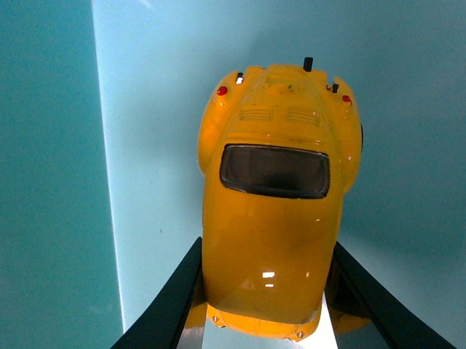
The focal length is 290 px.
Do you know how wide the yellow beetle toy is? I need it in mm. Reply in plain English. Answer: From the image, the width of the yellow beetle toy is estimated at 36 mm.
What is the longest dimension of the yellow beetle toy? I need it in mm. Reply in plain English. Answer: The length of the yellow beetle toy is about 78 mm.
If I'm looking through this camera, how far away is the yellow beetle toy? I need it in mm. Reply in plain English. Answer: Measured from the camera, the yellow beetle toy is 71 mm away.
